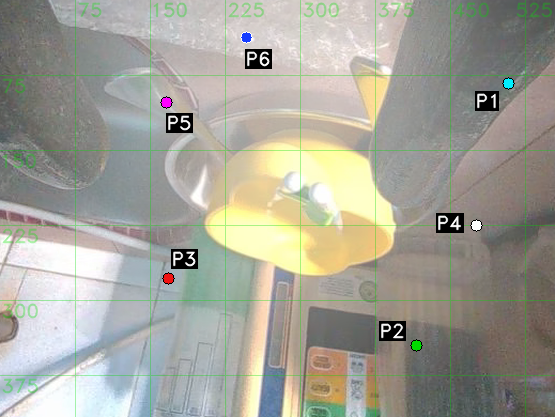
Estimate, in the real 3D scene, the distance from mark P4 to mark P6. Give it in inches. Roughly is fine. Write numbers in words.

Ten inches.

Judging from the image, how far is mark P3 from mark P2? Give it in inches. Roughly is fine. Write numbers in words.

Twelve inches.

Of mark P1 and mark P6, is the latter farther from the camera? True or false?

True.

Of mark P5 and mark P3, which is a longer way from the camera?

Mark P3.

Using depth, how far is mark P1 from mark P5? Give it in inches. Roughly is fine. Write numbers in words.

Five inches.

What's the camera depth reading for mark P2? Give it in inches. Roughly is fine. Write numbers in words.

Fourteen inches.

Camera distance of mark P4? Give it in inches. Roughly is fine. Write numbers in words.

Fourteen inches.

